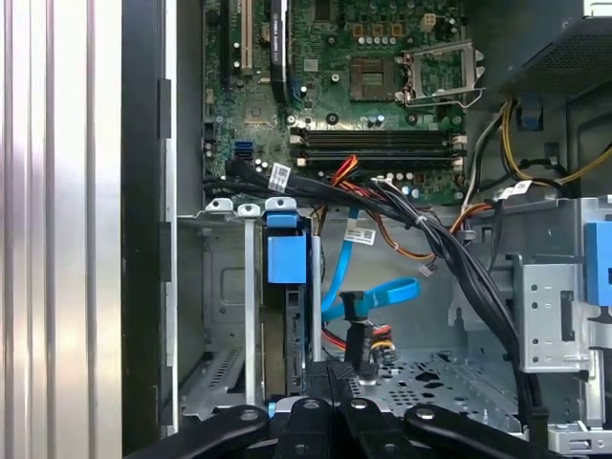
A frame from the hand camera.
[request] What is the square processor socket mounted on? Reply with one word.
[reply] Motherboard
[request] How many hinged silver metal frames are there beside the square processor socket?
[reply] There is one hinged silver metal frame.
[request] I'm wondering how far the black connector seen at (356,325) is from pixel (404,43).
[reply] about 29.0 cm
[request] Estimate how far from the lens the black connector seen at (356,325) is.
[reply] about 18.9 cm
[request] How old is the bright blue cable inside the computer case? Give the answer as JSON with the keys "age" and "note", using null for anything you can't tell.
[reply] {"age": null, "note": "The photo doesn't show how old the cable is, so I can't tell."}
